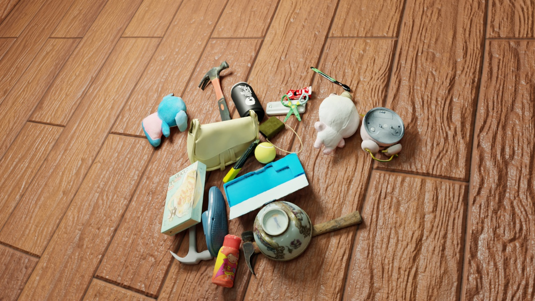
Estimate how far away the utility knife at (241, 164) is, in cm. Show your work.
Opposite edges: (258, 139), (225, 183)
True size across the line of sight ≈ 16.9 cm
Size in the image = √((258 - 225)² + (183 - 139)²) = 55 px
Focal length ≈ 380 px
Depth = focal length · true size / size in the image = 380 · 16.9 / 55 = 116.8 cm
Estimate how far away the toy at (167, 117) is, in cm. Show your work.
Opposite edges: (143, 130), (186, 106)
True size across the line of sight ≈ 17.8 cm
Size in the image = √((186 - 143)² + (130 - 106)²) = 49 px
Depth = focal length · true size / size in the image = 380 · 17.8 / 49 = 138.0 cm
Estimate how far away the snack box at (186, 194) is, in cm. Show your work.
Opposite edges: (190, 165), (179, 232)
True size across the line of sight ≈ 20.3 cm
Size in the image = √((190 - 179)² + (232 - 165)²) = 68 px
Depth = focal length · true size / size in the image = 380 · 20.3 / 68 = 113.4 cm
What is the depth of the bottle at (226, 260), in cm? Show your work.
Opposite edges: (233, 235), (221, 286)
True size across the line of sight ≈ 14.3 cm
Size in the image = √((233 - 221)² + (286 - 235)²) = 52 px
Depth = focal length · true size / size in the image = 380 · 14.3 / 52 = 104.5 cm
